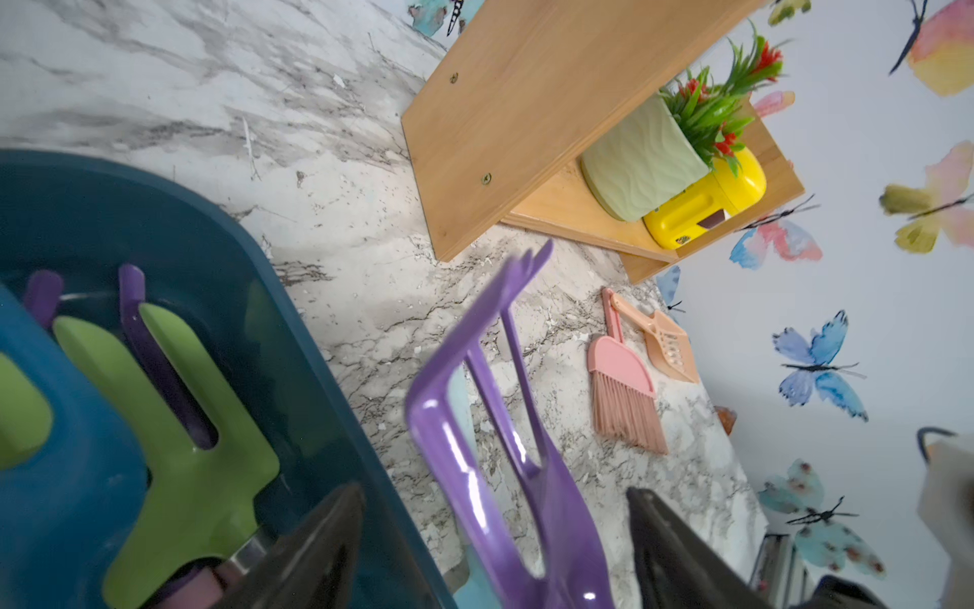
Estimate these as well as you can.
The dark teal storage box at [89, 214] lies ahead of the gripper tips, along the gripper axis, by 5.9 cm.
Centering the claw on the dark teal storage box means moving it 14.1 cm left and 6.2 cm up.
